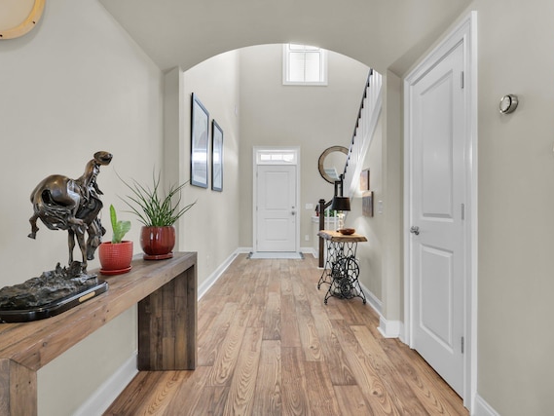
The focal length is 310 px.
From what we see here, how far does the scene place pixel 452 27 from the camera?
177 cm

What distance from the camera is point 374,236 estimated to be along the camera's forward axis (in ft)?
10.2

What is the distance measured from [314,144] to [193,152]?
13.4 feet

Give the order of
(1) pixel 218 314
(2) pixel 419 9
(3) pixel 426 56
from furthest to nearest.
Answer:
(1) pixel 218 314, (3) pixel 426 56, (2) pixel 419 9

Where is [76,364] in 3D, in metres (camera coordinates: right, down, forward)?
(-0.92, 0.72, 1.45)

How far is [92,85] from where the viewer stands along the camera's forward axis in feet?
5.19

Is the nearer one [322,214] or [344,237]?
[344,237]

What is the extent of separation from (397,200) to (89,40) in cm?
224

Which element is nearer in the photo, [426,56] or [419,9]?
[419,9]

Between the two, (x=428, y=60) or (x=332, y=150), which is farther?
(x=332, y=150)

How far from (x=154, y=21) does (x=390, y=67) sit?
1731mm

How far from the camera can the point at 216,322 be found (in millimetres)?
2789

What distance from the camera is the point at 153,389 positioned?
1.81 metres

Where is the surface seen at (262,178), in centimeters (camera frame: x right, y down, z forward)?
(-31, -64, 679)

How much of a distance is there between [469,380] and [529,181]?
3.46ft

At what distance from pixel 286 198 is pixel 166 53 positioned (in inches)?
187

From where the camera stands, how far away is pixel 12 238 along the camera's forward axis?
1133 mm

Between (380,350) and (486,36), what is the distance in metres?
2.05

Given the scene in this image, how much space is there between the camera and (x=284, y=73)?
22.6 feet

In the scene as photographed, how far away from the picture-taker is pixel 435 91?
199 cm

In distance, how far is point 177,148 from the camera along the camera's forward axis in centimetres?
245

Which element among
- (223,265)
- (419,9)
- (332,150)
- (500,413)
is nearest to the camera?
(500,413)

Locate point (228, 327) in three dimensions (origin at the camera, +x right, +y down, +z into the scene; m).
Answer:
(-0.42, 1.03, 2.68)
